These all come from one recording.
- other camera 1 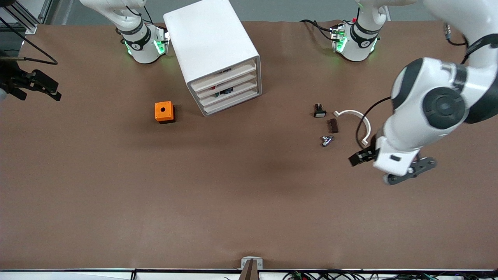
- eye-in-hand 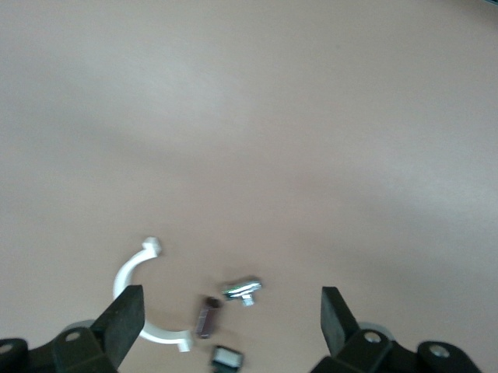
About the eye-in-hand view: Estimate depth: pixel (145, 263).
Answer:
50.4 centimeters
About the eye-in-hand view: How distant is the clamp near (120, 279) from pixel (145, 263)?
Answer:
4.5 centimeters
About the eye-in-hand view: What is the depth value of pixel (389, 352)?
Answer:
9.9 centimeters
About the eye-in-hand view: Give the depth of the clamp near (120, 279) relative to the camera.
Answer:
49.2 centimeters
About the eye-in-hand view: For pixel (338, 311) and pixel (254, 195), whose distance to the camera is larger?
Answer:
Pixel (254, 195)
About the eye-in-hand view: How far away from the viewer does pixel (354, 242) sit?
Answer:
46.4 centimeters
